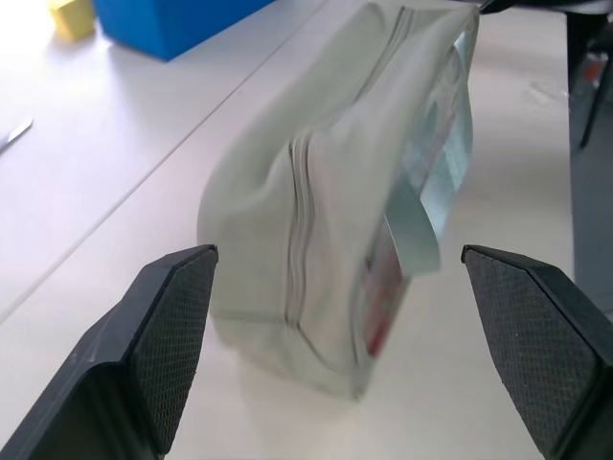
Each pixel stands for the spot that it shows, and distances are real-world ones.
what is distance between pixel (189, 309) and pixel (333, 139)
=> 4.1 inches
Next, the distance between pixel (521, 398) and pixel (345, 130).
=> 4.8 inches
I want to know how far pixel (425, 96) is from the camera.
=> 7.7 inches
